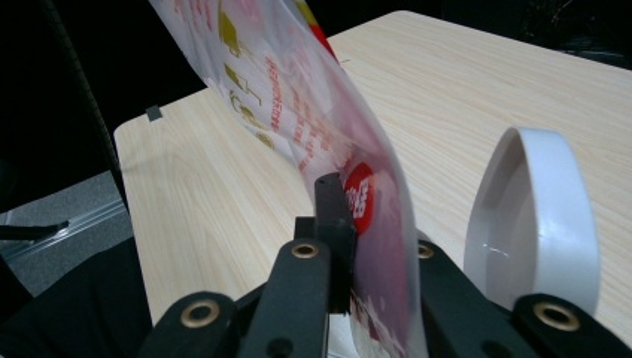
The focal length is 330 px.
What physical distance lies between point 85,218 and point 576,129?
1.504m

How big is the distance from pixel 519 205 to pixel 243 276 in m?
0.225

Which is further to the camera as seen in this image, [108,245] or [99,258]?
[108,245]

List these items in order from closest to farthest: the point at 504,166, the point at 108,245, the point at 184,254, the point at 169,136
the point at 504,166 → the point at 184,254 → the point at 169,136 → the point at 108,245

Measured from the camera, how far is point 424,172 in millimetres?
336

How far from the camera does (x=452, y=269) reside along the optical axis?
0.218 feet

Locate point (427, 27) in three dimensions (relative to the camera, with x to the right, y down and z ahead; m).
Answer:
(0.202, -0.274, 0.585)

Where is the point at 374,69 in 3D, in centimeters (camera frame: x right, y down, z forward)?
(9.3, -17.1, 50.7)

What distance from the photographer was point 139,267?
1.287ft

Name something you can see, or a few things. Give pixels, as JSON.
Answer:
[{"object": "film", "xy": [298, 90]}]

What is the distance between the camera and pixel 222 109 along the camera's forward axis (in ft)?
1.629

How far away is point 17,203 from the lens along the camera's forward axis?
124.1 centimetres

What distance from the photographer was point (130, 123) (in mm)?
520

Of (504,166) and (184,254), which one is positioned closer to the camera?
(504,166)

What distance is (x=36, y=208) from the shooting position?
4.421 feet

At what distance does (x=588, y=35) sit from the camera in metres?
1.563

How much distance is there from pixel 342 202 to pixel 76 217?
1527mm

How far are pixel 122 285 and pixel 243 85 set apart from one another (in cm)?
34.4
